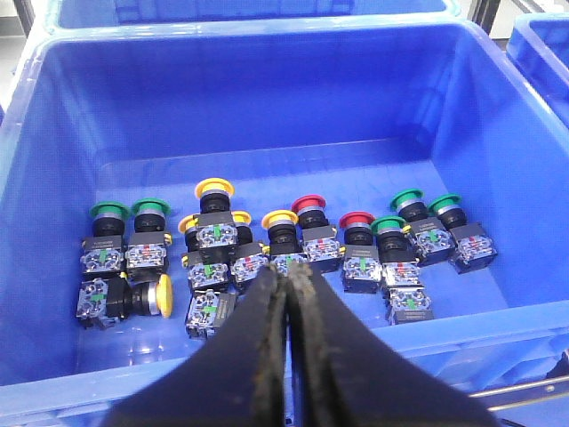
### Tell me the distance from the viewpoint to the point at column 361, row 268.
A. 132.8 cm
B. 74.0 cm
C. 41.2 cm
C. 41.2 cm

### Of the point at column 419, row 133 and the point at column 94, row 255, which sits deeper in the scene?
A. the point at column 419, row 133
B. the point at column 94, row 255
A. the point at column 419, row 133

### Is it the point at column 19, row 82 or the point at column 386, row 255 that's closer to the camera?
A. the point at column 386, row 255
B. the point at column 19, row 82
B. the point at column 19, row 82

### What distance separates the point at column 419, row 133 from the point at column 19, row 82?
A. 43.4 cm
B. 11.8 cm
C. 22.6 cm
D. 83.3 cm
A. 43.4 cm

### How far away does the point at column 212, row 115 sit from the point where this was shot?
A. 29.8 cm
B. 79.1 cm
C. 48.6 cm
C. 48.6 cm

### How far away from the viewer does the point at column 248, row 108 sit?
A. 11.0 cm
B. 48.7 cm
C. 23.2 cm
B. 48.7 cm

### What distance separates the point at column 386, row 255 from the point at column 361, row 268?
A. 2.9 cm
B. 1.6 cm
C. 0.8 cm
A. 2.9 cm

